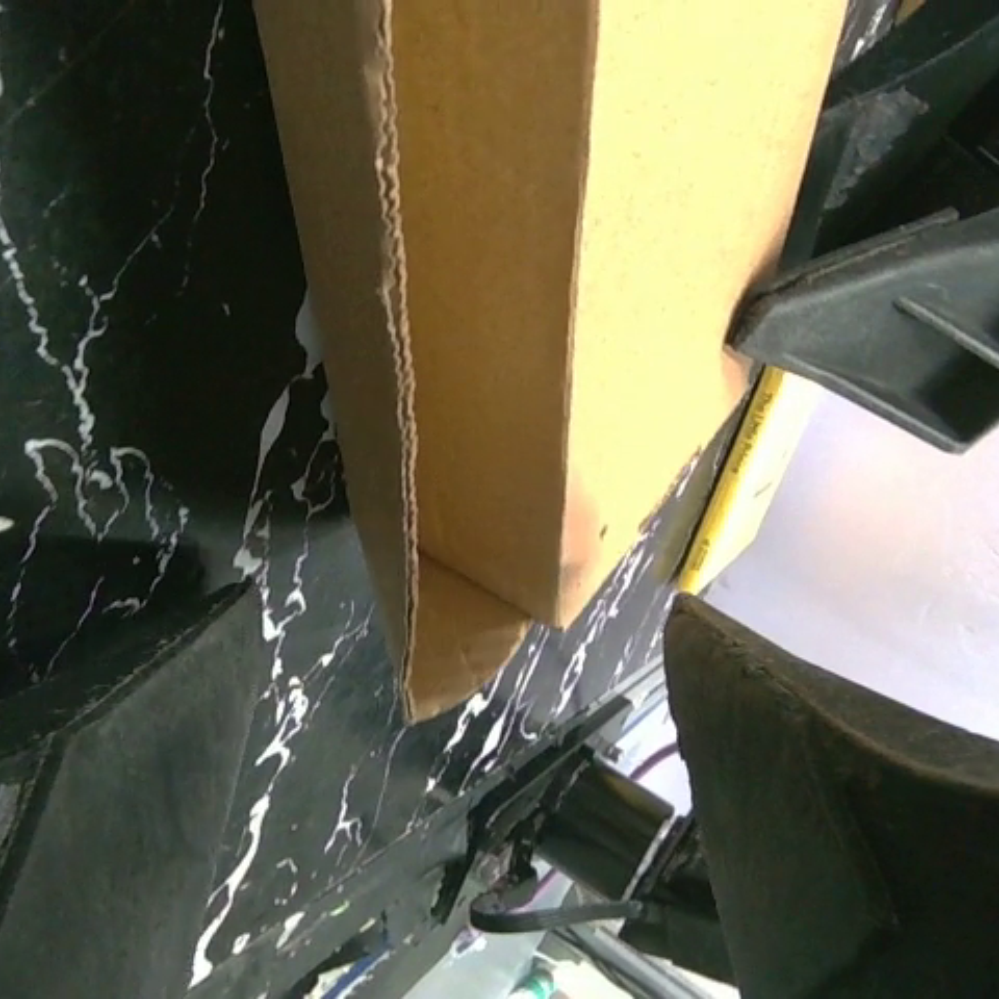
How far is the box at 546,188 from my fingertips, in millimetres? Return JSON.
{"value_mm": 79}
